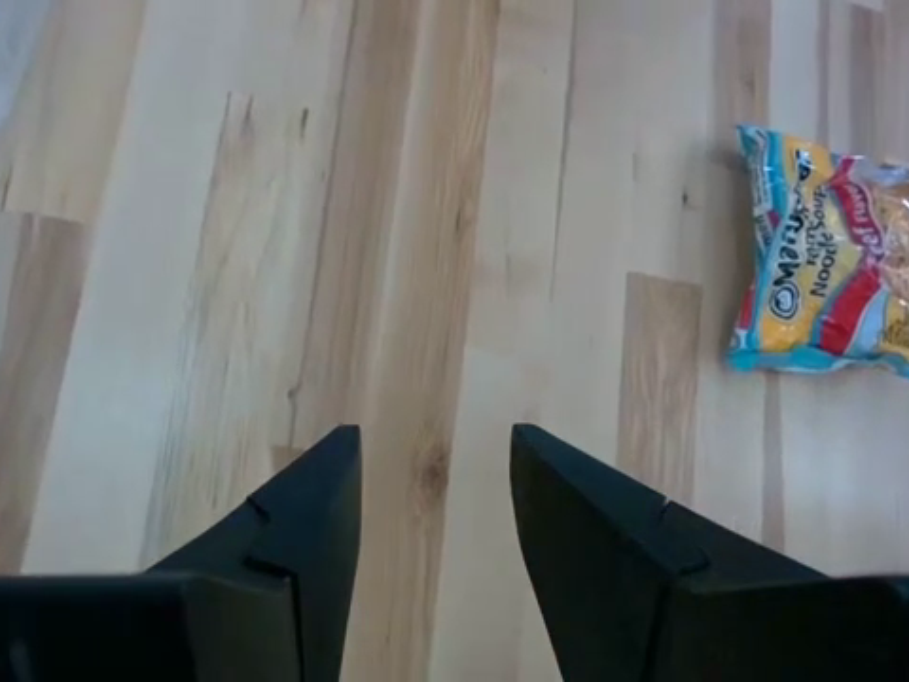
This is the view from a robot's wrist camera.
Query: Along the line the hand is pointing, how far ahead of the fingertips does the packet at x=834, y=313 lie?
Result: 21.1 cm.
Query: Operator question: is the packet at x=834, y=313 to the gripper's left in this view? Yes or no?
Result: No.
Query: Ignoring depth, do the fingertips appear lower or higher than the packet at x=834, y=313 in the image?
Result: Lower.
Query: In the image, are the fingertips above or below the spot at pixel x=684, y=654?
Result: Above.
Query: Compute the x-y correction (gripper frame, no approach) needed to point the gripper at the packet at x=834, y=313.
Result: 22.9 cm right, then 3.8 cm down.
